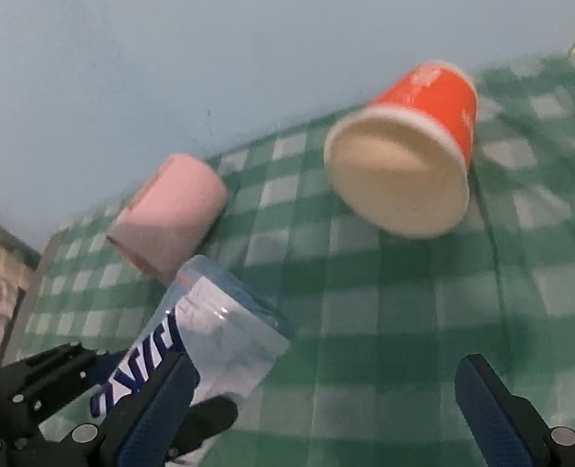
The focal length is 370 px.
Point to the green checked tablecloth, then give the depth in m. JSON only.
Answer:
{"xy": [398, 382], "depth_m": 0.175}

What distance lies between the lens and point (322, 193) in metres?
0.291

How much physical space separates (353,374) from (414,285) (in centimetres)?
6.2

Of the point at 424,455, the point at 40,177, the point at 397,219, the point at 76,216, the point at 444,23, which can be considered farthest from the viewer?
the point at 76,216

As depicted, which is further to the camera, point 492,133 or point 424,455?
point 492,133

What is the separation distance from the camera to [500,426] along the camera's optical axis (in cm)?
7.1

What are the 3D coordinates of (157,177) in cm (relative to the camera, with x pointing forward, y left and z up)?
(29.4, 10.8, 4.8)

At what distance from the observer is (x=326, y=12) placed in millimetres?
280

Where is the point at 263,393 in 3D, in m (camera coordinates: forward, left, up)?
(0.210, 0.016, -0.096)

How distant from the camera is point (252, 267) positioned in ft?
0.916

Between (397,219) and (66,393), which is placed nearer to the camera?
(66,393)

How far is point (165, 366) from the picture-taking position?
0.103m

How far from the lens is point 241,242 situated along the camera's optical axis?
0.303 metres

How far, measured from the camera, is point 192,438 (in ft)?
0.456

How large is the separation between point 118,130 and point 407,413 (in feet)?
1.368

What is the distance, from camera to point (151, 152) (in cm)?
42.9

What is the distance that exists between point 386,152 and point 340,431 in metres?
0.156

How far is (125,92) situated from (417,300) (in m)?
0.358
